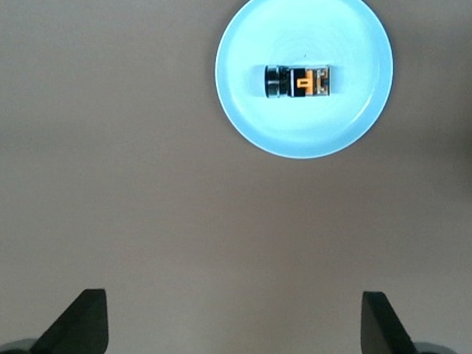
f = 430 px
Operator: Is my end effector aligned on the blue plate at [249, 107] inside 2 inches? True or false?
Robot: false
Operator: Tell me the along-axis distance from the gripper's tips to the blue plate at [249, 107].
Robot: around 12.8 inches
